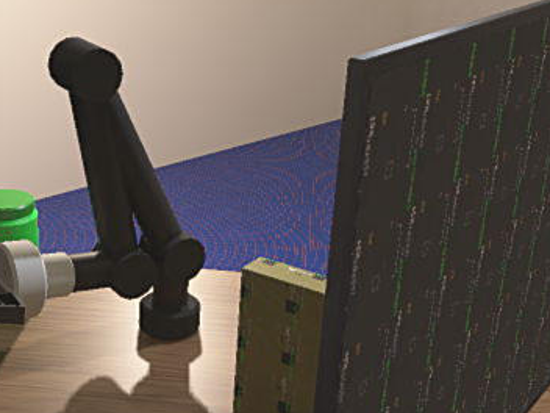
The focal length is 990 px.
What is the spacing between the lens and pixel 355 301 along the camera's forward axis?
1.630ft

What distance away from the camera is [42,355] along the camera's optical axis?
1.088m

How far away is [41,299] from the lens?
1010 millimetres

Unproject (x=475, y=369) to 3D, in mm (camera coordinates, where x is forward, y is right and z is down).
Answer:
(713, 144, 118)

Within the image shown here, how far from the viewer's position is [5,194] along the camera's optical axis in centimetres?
116.5

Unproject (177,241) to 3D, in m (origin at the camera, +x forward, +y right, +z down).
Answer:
(1.102, -0.110, 0.040)

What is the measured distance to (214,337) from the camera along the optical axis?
3.801ft

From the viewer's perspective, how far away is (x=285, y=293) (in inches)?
36.55

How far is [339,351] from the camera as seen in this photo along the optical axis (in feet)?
1.631

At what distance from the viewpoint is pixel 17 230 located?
3.724ft

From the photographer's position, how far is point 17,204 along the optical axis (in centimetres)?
113.9
